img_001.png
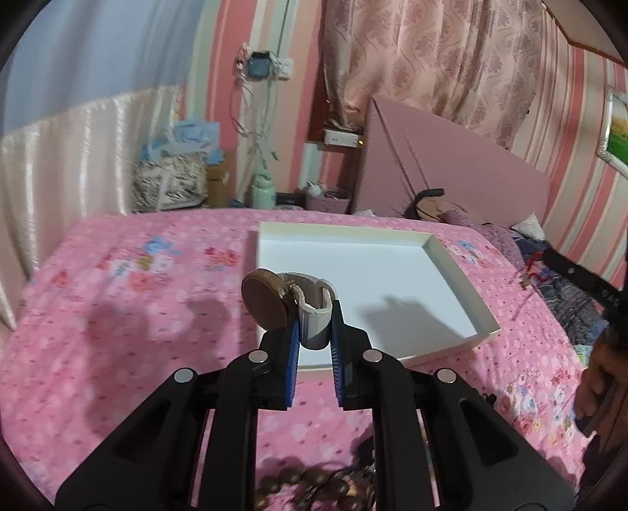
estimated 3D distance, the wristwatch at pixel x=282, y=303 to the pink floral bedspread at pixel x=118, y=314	0.24 m.
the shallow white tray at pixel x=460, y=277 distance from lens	0.35 m.
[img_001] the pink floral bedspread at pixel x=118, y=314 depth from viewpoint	0.21 m.
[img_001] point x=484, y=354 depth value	0.26 m.
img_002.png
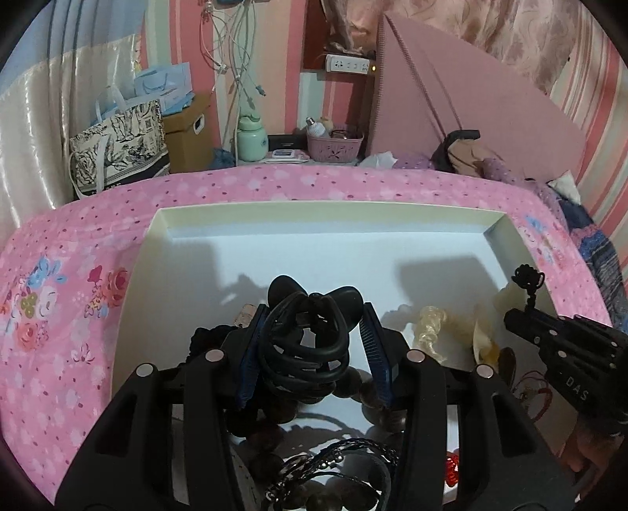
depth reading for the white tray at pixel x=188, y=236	0.18 m.
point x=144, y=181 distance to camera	0.23 m.
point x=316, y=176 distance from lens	0.23 m.
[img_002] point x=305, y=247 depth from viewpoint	0.19 m.
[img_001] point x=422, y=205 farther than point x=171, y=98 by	0.33 m.
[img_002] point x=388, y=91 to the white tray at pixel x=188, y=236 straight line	0.74 m.
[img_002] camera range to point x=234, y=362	0.07 m.
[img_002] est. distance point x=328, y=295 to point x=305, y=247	0.09 m.
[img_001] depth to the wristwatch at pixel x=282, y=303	0.12 m.
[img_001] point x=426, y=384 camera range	0.06 m.
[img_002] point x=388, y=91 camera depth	0.62 m.
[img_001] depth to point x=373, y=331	0.28 m.
